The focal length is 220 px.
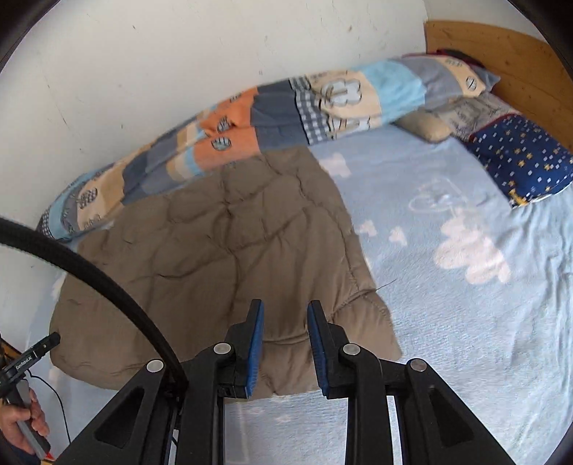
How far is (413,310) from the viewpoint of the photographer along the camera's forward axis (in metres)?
0.20

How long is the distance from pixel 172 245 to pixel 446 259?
1.086ft

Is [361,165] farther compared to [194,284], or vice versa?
[361,165]

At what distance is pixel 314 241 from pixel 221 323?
0.10 meters

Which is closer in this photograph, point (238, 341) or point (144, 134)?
point (238, 341)

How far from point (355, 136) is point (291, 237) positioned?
43.8 cm

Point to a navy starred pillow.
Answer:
(524, 161)

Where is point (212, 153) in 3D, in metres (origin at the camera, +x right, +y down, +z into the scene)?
(-0.188, -0.204, 0.529)

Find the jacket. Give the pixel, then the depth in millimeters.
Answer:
(215,252), 208 millimeters

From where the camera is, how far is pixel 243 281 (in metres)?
0.18

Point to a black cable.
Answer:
(88, 274)

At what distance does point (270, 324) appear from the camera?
0.15 m

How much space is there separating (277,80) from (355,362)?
1017 millimetres

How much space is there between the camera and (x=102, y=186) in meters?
0.57

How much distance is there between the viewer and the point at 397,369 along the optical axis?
0.06 m

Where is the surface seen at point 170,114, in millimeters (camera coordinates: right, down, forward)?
(-532, -561, 834)

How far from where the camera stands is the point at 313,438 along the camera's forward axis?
0.452 feet

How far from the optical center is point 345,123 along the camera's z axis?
19.21 inches

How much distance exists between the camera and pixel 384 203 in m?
0.33
